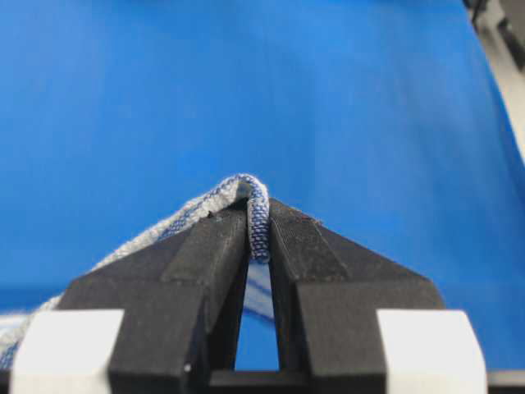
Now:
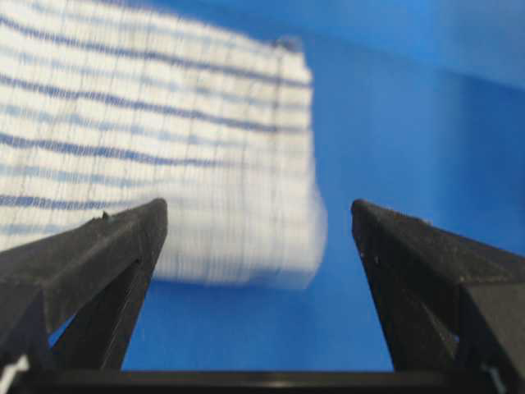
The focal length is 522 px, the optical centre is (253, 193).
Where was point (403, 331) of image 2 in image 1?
on the gripper
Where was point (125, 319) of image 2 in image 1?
on the gripper
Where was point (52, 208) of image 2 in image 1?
out of view
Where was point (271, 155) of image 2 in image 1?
out of view
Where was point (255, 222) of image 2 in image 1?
out of view
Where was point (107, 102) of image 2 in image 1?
out of view
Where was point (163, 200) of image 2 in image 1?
moved
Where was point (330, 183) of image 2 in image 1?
out of view
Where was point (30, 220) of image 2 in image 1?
out of view
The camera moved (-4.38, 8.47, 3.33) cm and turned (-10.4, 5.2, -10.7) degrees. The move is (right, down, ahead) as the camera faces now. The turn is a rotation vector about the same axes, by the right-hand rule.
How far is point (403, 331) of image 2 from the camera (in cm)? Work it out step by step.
Match in image 1: it moves with the camera, so can't triangulate
Estimated depth ≈ 12.7 cm
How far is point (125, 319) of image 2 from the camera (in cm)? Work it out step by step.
Match in image 1: it moves with the camera, so can't triangulate
Estimated depth ≈ 13.4 cm
